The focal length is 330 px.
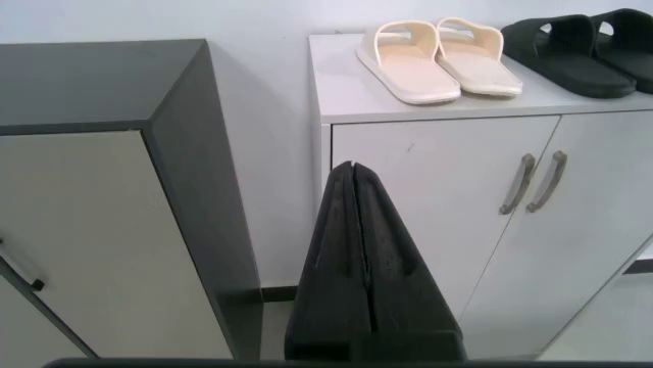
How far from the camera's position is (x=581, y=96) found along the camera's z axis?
1.301ft

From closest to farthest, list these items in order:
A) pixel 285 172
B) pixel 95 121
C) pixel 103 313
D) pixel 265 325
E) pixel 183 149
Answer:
pixel 95 121 → pixel 183 149 → pixel 103 313 → pixel 285 172 → pixel 265 325

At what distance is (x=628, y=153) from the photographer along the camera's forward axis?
0.427m

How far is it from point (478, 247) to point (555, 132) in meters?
0.213

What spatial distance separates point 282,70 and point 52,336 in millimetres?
639

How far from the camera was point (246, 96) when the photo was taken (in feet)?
2.113

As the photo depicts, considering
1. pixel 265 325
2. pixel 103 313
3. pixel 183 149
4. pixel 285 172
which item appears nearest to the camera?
pixel 183 149

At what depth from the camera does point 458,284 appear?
1.954 feet

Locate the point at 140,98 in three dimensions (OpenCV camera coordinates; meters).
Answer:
(-0.207, -0.104, 0.366)

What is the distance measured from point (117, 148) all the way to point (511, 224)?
1.745 ft

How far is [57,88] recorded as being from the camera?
391mm

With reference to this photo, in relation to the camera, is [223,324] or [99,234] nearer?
[99,234]

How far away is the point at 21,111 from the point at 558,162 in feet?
2.064

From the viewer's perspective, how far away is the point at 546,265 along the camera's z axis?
583 millimetres

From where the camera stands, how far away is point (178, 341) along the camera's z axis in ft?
2.060

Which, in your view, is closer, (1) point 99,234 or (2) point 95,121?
(2) point 95,121

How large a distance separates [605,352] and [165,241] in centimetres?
126.8

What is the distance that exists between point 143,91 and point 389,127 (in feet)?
0.941

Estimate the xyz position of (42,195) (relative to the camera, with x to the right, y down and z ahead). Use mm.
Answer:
(-329, 5, 378)

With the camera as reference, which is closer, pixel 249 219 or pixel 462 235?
pixel 462 235

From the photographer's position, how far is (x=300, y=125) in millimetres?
693

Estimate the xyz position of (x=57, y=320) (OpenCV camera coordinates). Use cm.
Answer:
(-45.3, 21.8, 55.0)

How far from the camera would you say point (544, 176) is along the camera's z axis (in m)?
0.436
